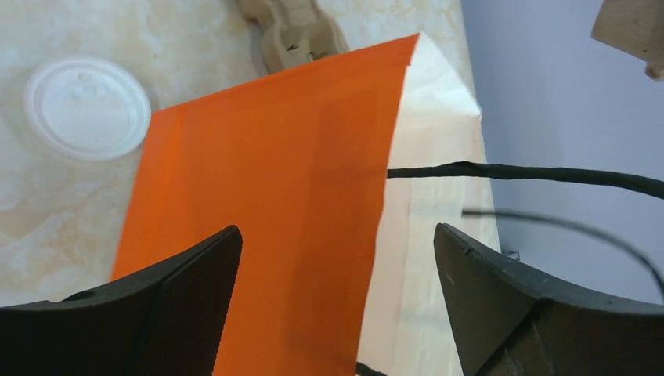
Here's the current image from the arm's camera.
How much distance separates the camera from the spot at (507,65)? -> 761 millimetres
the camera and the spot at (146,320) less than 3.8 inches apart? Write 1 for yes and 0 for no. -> 1
